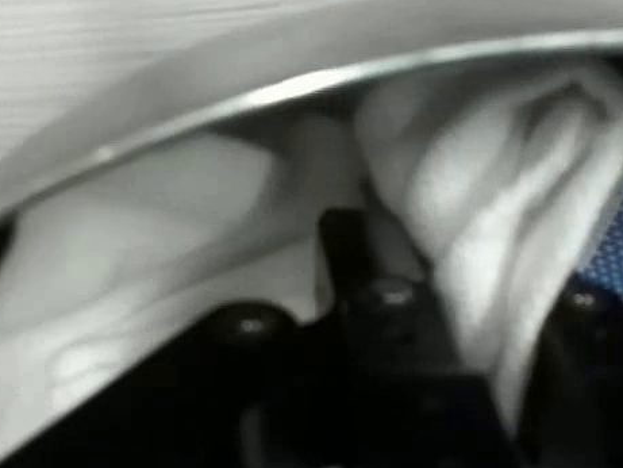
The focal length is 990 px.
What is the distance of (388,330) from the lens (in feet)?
0.40

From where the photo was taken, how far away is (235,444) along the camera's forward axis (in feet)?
0.37

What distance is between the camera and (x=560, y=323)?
0.13 metres

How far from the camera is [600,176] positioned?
5.54 inches

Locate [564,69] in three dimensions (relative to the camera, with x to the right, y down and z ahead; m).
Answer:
(0.037, -0.024, 0.147)

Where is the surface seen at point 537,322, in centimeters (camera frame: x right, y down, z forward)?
(2.9, 1.1, 13.1)

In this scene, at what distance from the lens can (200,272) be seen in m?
0.17

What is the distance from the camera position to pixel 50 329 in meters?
0.17

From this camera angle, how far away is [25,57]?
0.19 metres

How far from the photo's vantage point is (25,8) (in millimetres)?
189

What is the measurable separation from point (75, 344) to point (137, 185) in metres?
0.03

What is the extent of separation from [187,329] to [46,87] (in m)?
0.09

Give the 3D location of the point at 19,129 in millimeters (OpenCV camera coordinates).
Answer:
(-60, -21, 198)

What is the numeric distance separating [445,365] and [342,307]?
2.2 cm

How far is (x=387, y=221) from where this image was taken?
159 mm
